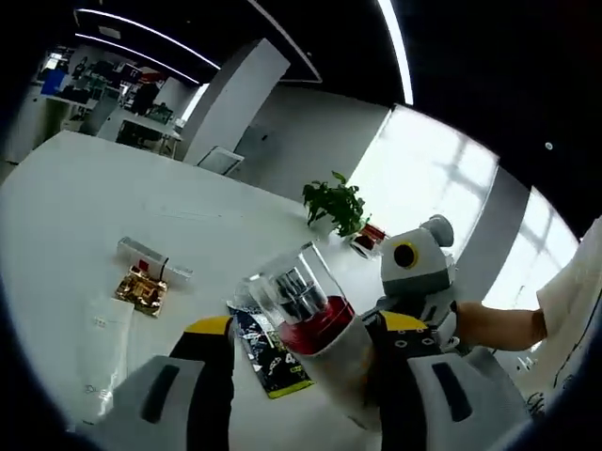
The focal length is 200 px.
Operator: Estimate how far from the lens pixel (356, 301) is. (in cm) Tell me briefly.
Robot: The estimated depth of pixel (356, 301) from the camera is 51.8 centimetres.
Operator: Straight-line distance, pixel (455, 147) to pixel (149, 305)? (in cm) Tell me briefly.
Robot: As the crow flies, pixel (455, 147) to pixel (149, 305) is 297.5 centimetres.
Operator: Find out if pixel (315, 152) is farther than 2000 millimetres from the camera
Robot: yes
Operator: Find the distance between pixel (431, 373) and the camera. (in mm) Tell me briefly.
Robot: Pixel (431, 373) is at a depth of 45 millimetres.
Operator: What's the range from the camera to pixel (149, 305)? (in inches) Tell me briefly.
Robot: From the lens, pixel (149, 305) is about 6.6 inches away.
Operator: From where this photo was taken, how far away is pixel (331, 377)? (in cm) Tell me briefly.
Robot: The depth of pixel (331, 377) is 8.4 centimetres.
